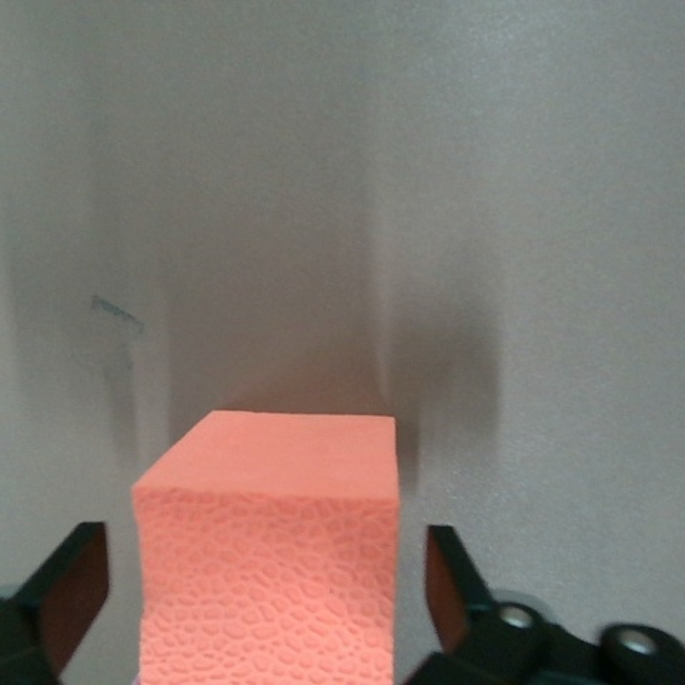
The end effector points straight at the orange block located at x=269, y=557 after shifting 4 mm to the right and 22 mm up.
